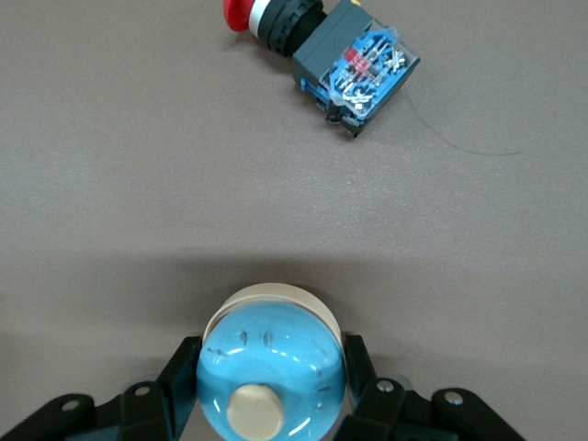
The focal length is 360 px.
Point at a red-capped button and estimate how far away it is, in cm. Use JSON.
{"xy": [242, 14], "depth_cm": 14.5}
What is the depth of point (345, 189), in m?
0.161
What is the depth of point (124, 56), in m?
0.170
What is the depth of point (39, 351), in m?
0.168
